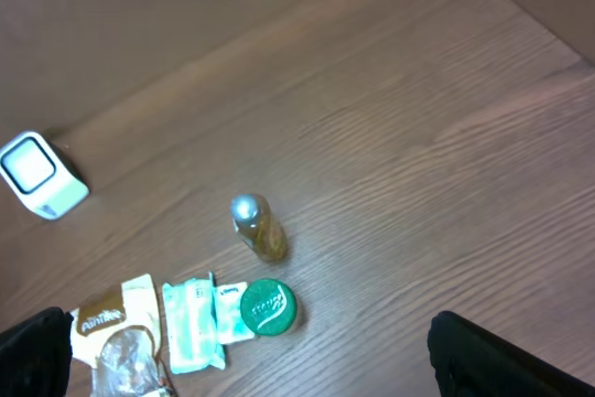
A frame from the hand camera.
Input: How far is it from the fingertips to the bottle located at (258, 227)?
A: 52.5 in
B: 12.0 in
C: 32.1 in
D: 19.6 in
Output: B
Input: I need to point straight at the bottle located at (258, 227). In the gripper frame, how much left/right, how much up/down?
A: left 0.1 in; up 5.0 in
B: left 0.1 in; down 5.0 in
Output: B
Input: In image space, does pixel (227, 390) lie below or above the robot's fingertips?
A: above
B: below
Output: B
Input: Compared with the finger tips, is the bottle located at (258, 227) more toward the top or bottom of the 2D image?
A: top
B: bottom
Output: A
